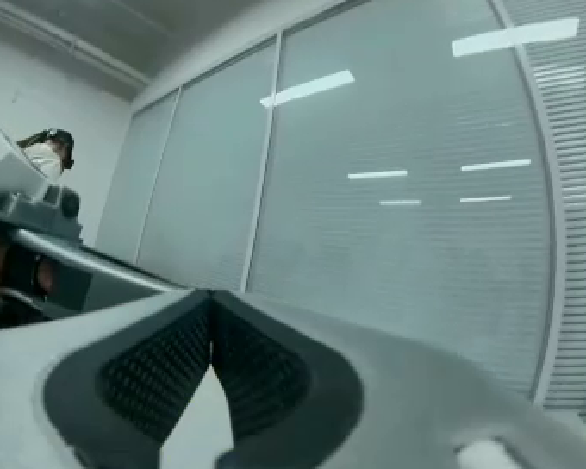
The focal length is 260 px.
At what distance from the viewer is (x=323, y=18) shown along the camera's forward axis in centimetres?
116.9

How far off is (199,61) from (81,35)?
1.778 metres

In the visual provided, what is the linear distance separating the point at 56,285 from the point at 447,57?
4.032ft

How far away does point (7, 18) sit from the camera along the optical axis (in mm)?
904

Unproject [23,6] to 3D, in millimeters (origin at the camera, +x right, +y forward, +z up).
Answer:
(-2834, 1088, 2376)

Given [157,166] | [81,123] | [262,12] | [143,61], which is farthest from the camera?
[143,61]

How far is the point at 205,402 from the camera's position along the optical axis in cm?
53.5

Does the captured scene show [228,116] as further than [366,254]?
Yes

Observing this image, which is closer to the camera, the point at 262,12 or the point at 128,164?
the point at 262,12

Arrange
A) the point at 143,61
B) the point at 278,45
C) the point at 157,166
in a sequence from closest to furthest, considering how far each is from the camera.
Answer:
the point at 278,45, the point at 157,166, the point at 143,61

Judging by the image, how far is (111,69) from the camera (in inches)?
78.15

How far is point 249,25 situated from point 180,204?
1429 millimetres

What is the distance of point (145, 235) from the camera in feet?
5.886

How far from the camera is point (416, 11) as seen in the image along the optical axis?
2.932ft

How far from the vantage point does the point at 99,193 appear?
237.4cm

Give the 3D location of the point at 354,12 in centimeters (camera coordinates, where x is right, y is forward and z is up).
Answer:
(39.3, 106.5, 108.4)

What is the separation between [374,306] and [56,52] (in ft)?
12.426

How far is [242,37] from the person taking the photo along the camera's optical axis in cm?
151.9

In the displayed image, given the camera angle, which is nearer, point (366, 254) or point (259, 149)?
point (366, 254)

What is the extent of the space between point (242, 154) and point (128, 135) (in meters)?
2.028

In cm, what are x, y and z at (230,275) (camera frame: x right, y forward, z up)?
(-29.9, 128.3, -20.5)

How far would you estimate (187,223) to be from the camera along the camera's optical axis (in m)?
1.544

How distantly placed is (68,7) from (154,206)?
2715mm
